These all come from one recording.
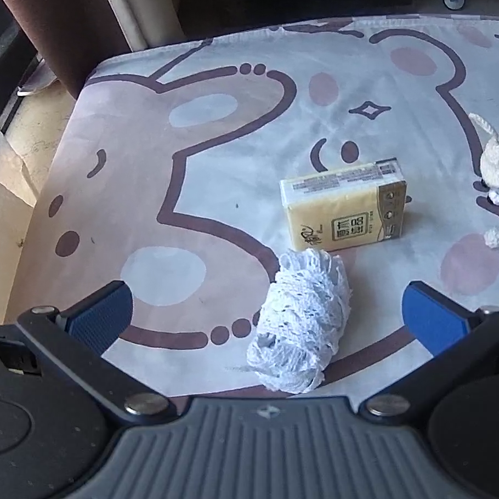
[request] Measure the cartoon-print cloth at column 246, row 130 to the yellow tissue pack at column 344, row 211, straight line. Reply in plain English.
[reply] approx 14.5 centimeters
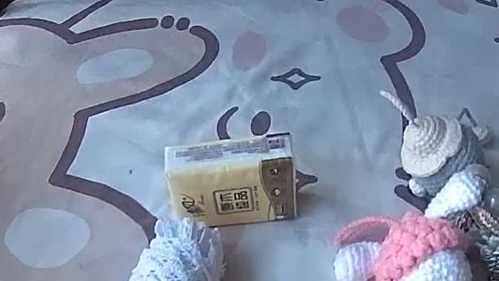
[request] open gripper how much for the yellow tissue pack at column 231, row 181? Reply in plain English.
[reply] Looks like 7.3 centimeters.
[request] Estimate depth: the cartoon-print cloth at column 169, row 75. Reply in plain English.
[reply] Somewhere near 42.9 centimeters.
